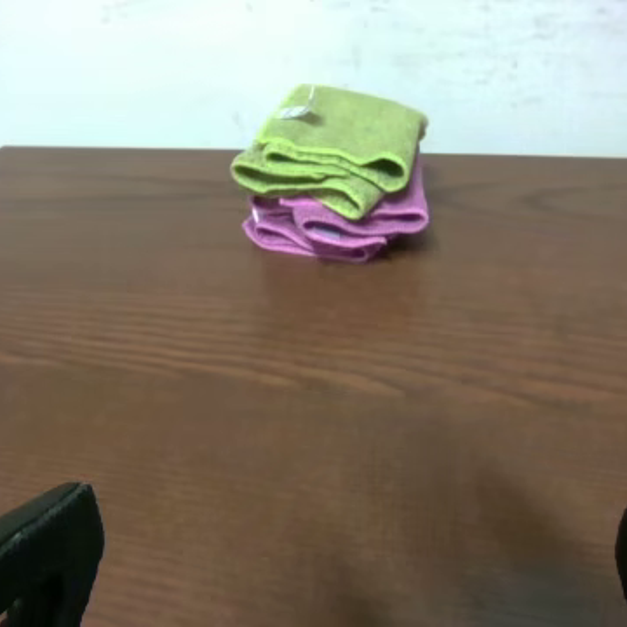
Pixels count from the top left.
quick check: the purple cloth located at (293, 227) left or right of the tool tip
left
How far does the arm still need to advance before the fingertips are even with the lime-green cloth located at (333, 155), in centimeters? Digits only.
33.0
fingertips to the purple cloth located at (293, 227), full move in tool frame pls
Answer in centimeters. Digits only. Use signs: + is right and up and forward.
(-4.7, -5.7, 34.3)
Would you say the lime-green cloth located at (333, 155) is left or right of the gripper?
left
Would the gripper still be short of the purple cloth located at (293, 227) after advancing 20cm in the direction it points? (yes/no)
yes
